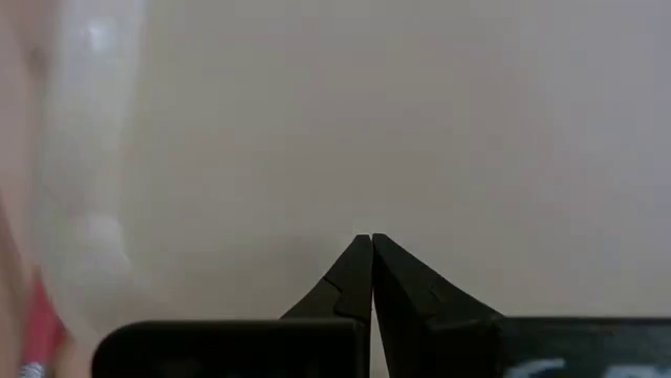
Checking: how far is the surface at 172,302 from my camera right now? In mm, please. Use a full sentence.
Along the camera's viewing axis, the surface at 172,302 is 149 millimeters out.
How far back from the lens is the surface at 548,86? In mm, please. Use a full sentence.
In camera coordinates, the surface at 548,86 has a depth of 115 millimeters.
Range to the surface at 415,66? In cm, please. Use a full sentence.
The distance between the lens and the surface at 415,66 is 12.4 centimeters.
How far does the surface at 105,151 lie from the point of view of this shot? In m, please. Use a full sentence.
The depth of the surface at 105,151 is 0.154 meters.
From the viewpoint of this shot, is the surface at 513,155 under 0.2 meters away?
Yes.
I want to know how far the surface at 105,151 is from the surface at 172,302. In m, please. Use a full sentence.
The distance from the surface at 105,151 to the surface at 172,302 is 0.075 meters.
